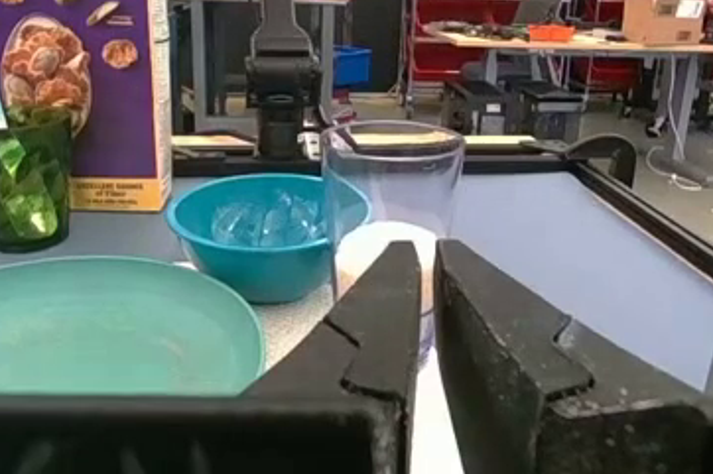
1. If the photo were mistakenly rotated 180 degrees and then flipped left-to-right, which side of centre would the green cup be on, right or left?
left
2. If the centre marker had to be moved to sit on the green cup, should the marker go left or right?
left
